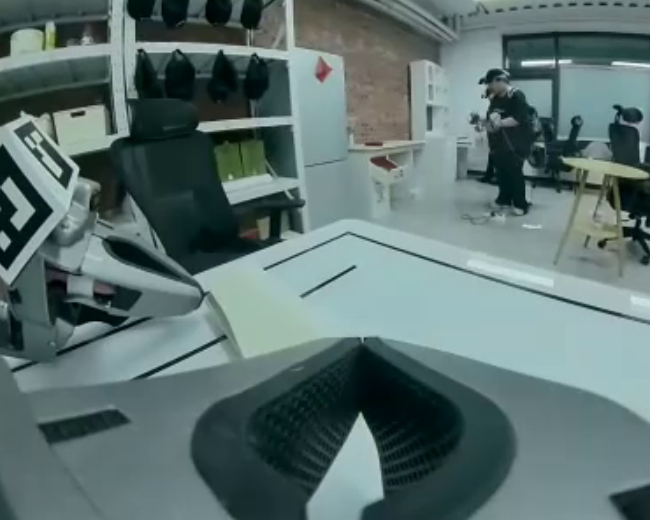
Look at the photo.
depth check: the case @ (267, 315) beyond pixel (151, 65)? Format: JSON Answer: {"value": false}
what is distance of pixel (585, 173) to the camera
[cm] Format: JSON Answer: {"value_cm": 116.6}
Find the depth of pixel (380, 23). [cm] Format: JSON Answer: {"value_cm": 254.9}
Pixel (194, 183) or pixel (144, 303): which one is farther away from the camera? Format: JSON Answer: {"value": "pixel (194, 183)"}
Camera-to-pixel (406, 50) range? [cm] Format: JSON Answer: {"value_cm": 298.5}
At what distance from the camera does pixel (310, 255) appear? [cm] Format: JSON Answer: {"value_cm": 33.7}
